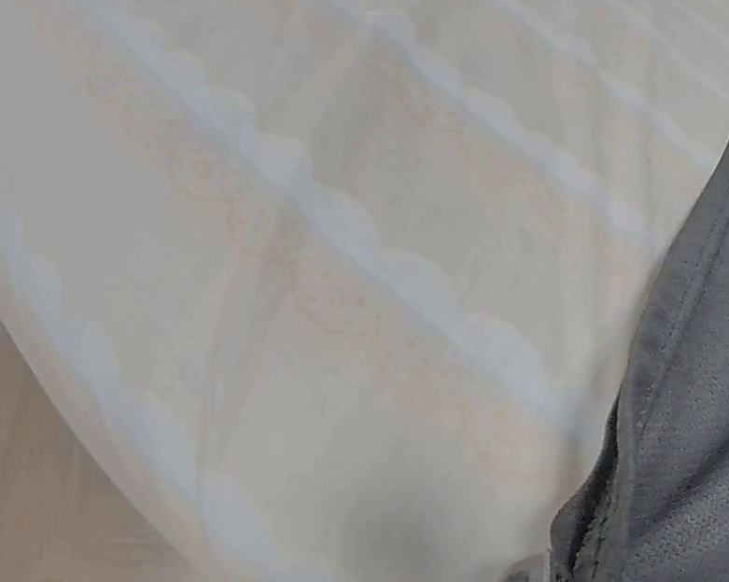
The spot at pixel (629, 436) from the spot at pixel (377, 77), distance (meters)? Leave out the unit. 0.15
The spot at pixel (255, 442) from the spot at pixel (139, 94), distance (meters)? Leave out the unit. 0.12
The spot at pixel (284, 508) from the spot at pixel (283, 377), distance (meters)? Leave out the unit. 0.03
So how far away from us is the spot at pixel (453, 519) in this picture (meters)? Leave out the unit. 0.10
